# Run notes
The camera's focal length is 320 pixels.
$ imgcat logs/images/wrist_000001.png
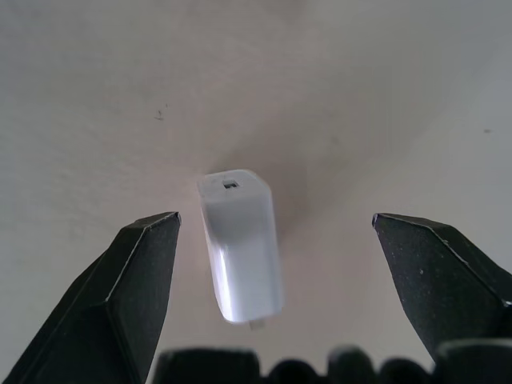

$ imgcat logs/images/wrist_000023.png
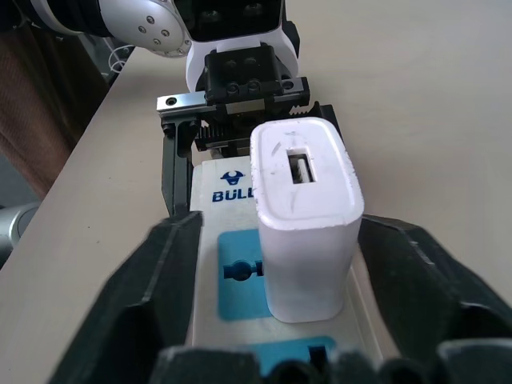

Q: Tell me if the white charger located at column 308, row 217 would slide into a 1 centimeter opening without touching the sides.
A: No.
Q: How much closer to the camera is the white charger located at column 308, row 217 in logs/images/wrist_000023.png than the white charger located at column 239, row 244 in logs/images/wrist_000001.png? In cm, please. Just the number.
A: 2.7
